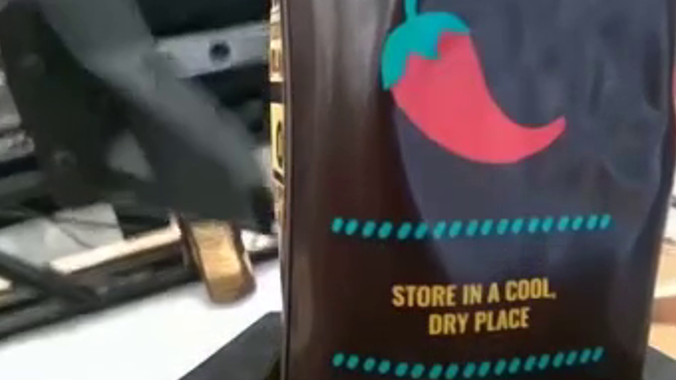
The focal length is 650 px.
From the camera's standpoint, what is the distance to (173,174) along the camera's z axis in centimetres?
15.8

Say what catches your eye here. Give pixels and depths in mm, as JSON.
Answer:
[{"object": "dark chilli label", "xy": [468, 168], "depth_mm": 64}]

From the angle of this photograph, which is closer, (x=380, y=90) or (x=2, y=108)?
(x=380, y=90)

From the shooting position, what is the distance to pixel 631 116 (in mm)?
66

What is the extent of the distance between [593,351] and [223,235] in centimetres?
57.2

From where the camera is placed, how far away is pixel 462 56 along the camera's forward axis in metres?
0.062

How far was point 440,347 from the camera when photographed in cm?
6.6

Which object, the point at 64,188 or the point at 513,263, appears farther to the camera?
the point at 64,188

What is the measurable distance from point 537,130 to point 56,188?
5.71 inches

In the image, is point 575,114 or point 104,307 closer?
point 575,114

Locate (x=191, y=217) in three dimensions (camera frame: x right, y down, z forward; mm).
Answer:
(-36, 7, 161)

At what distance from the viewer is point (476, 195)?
6.4cm

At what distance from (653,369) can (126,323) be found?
2.077 ft

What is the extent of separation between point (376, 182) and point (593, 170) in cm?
2.3

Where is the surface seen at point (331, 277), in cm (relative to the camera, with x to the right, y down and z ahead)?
(-0.1, 0.9, 6.7)

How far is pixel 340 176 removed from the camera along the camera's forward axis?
0.213 ft

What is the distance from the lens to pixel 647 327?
7.2 cm

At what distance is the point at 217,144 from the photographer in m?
0.140
